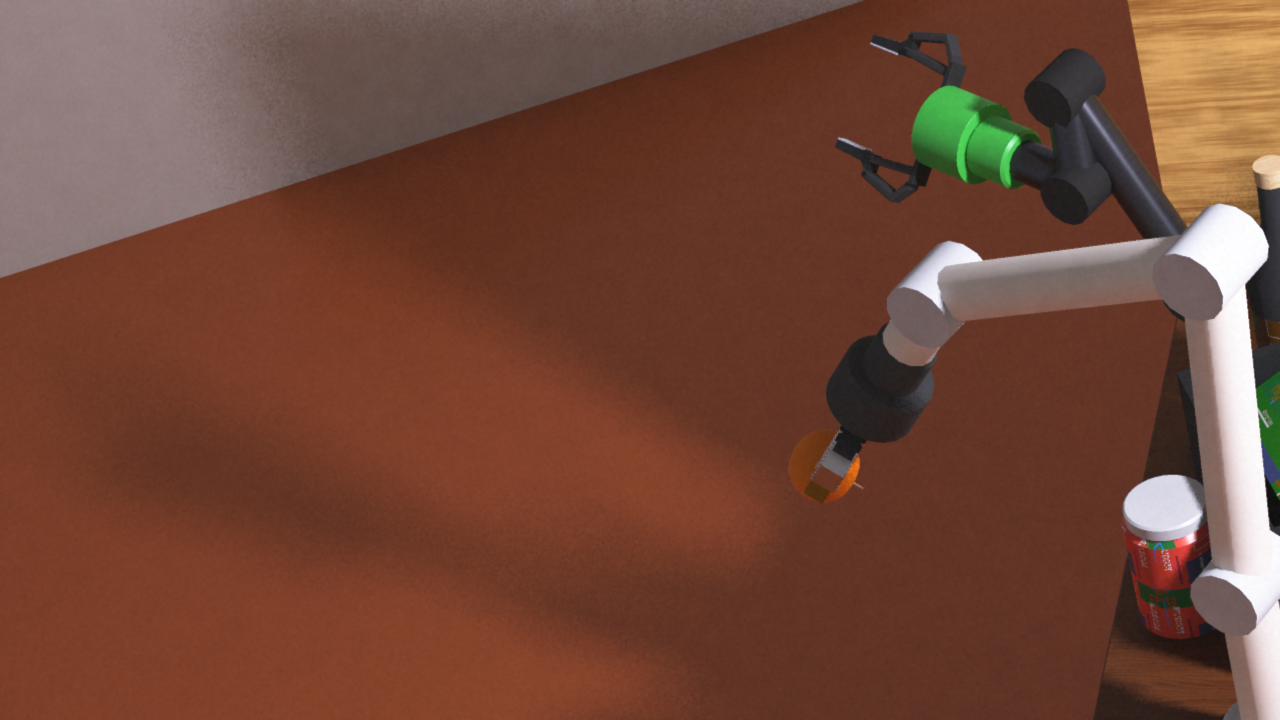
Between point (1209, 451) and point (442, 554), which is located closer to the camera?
point (1209, 451)

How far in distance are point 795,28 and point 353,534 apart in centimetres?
124.9

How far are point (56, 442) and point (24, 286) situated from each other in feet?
1.44

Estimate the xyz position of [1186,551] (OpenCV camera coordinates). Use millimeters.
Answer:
(480, 168, 3330)

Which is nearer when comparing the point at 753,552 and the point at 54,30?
the point at 753,552

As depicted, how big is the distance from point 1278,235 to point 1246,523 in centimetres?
45.6

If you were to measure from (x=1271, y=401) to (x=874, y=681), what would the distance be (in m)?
1.29

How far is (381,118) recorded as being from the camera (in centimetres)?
582.5

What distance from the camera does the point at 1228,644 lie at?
3.18 metres

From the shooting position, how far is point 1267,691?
125.44 inches

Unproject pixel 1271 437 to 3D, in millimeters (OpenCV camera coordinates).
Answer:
(561, 69, 3364)

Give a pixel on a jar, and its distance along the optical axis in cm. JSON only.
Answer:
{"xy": [1167, 552], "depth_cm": 332.9}

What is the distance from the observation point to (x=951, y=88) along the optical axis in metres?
3.57

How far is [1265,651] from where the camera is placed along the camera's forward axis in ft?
10.37

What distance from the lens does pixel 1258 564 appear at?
3107 millimetres

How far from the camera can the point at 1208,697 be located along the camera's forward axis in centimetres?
332.8

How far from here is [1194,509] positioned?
3.33 metres

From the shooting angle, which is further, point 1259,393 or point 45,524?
point 45,524
